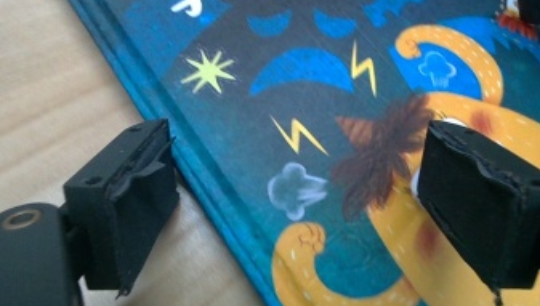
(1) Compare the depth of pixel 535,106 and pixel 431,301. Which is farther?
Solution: pixel 535,106
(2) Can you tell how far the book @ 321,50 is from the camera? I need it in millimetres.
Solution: 124
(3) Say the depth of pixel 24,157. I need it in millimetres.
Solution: 105
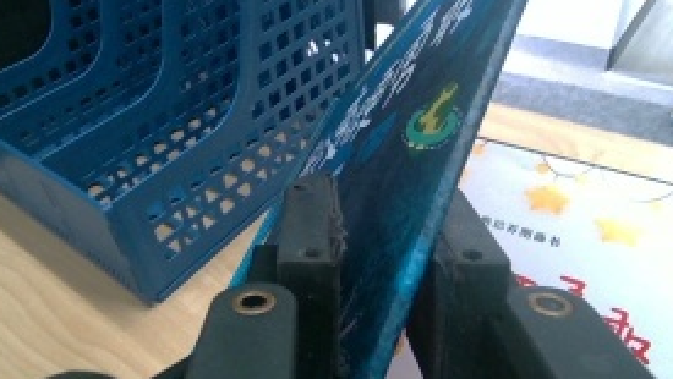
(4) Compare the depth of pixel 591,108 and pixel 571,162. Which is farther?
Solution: pixel 591,108
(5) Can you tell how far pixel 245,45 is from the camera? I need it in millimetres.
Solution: 346
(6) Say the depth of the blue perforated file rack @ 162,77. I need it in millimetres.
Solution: 398
